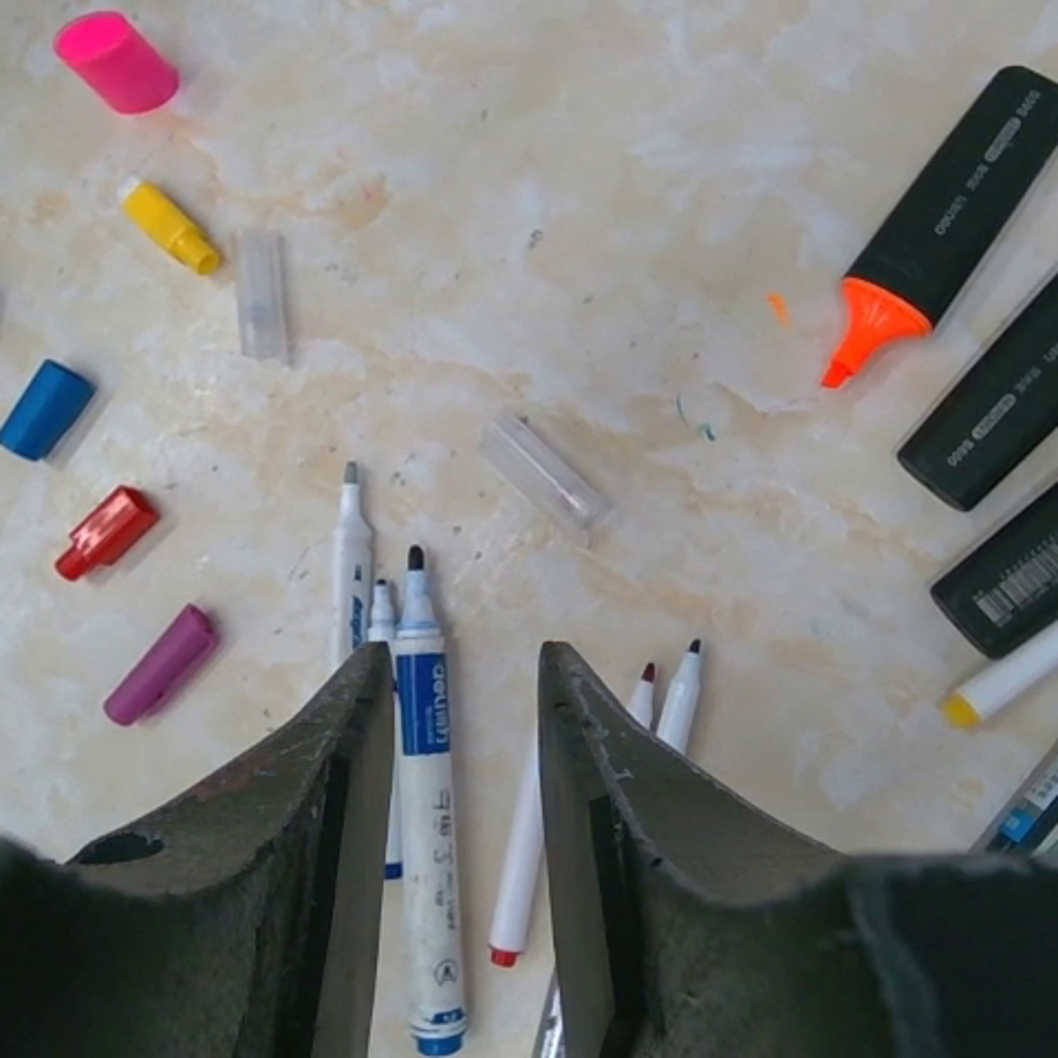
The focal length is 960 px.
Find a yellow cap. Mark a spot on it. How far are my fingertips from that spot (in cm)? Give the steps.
Where the fingertips would meet: pixel (466, 667), depth ≈ 14.9 cm
Yellow cap: pixel (177, 232), depth ≈ 29.9 cm
Ahead = object depth - fingertip depth = 29.9 - 14.9 = 15.0 cm
Right of the fingertips ≈ -9.5 cm
Down from the fingertips ≈ -11.6 cm
Distance = √(ahead² + right² + down²) = √(15.0² + (-9.5)² + (-11.6)²) = 21.2 cm
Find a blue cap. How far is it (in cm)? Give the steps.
Position in the image: (54, 402)
Edge pixels: (18, 454), (73, 371)
Apparent size = √((73 - 18)² + (454 - 371)²) = 100 px
Physical size ≈ 3.2 cm
Distance from the camera = focal length × physical size / apparent size = 960 × 3.2 / 100 = 30.7 cm
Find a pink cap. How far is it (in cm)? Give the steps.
Position in the image: (184, 649)
Edge pixels: (120, 721), (208, 619)
Apparent size = √((208 - 120)² + (721 - 619)²) = 135 px
Physical size ≈ 4.2 cm
Distance from the camera = focal length × physical size / apparent size = 960 × 4.2 / 135 = 29.9 cm
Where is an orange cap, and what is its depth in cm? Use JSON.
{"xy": [884, 320], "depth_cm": 25.2}
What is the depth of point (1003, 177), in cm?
25.0
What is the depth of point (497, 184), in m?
0.292
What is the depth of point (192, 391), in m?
0.305
